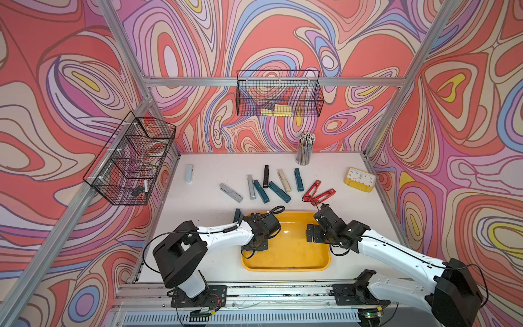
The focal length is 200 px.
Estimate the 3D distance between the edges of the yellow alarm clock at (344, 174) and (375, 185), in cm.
16.6
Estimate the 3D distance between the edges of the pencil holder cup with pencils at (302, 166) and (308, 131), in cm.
20.4
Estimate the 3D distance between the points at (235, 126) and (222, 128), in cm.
7.8
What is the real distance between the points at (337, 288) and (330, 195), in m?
0.425
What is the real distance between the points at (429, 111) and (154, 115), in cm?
124.9
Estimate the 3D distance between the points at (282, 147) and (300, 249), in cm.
62.4
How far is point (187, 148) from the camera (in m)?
1.240
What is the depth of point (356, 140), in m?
1.221
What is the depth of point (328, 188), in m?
1.065
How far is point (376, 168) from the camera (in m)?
1.206
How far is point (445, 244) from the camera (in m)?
0.732
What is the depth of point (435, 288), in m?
0.409
